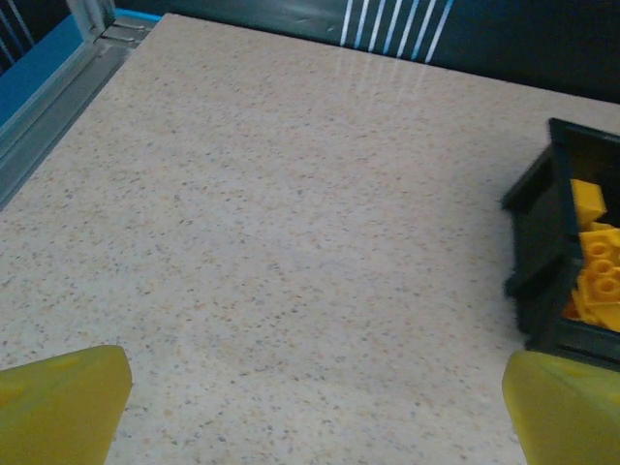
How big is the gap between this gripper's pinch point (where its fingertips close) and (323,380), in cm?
16.4

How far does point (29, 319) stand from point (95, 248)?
2.43 inches

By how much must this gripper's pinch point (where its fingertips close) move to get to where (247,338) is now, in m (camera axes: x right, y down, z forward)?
(-0.043, 0.038, 0.162)

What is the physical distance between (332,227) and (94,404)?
9.69 inches

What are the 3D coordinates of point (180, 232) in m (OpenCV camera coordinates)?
(-0.101, 0.001, 0.296)

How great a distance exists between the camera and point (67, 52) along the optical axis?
448 millimetres

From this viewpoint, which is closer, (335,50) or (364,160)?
(364,160)

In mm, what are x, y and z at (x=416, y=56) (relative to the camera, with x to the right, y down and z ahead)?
(135, -223, 476)

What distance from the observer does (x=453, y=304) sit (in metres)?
0.286

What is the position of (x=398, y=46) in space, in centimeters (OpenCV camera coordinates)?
(11.1, -23.3, 46.9)

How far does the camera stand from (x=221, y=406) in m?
0.230

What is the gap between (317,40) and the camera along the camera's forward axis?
0.479 m

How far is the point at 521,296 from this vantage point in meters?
0.279

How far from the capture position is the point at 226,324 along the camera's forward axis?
25.9 centimetres

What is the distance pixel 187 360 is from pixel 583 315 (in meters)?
0.276

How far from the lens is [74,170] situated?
0.319 meters

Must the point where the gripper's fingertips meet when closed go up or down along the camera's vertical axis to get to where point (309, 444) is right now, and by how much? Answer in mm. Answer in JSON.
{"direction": "down", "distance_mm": 92}

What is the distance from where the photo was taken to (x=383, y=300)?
28.1 cm

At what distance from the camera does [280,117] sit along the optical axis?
385 millimetres

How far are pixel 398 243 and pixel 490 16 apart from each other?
0.310 metres

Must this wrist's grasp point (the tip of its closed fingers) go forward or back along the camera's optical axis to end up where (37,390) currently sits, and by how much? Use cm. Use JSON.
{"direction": "back", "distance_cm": 2.5}

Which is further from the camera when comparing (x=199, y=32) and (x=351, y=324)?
(x=199, y=32)

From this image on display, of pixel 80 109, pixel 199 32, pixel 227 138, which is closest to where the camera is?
pixel 227 138

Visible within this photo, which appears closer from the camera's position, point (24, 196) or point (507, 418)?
point (507, 418)

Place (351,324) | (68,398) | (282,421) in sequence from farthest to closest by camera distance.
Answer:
(351,324) > (282,421) > (68,398)

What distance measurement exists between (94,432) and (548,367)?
0.098 metres

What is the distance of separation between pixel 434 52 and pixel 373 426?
43.4 cm
